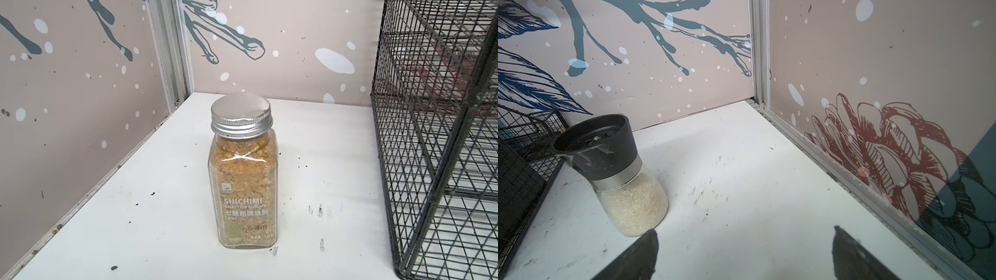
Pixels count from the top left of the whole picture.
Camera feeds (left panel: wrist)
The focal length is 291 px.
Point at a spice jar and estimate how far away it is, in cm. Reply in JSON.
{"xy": [243, 183], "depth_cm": 20.6}
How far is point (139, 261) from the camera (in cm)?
24.4
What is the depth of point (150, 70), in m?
0.486
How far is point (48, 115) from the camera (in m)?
0.320
